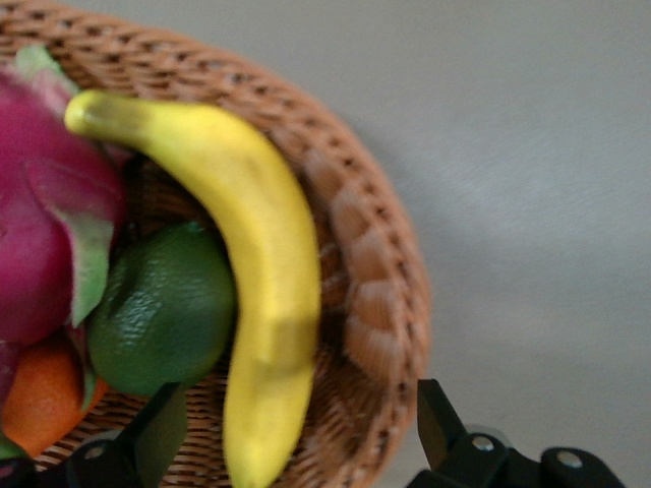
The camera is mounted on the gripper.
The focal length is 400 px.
Query: how about the yellow banana at (253,233), is it farther than 10 cm from the camera
Write 1 for yes and 0 for no.
Result: 1
Query: How far away does the small orange fruit at (36,397) sit from the point where this was shot?
Result: 17.5 cm.
Query: Need to know how much deeper the point at (605,93) is than the dark green fruit at (162,315).
Result: 4.6 cm.
Query: Give me the depth of the wicker basket at (376,305).
Result: 17.9 cm.
Query: Please compare the magenta dragon fruit at (42,223) and the point at (64,438) and say which is nearer to the camera.
Result: The magenta dragon fruit at (42,223).
